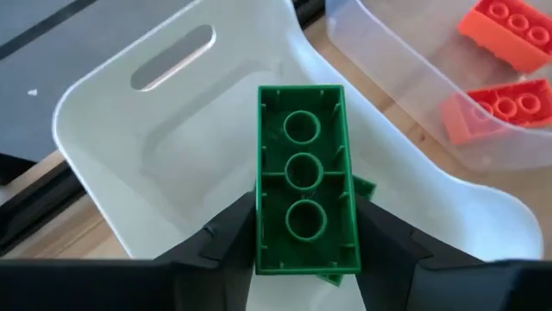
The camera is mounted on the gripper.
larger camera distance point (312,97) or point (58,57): point (58,57)
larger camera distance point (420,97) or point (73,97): point (420,97)
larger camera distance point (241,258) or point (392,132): point (392,132)
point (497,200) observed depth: 122 millimeters
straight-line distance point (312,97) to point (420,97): 120 millimeters
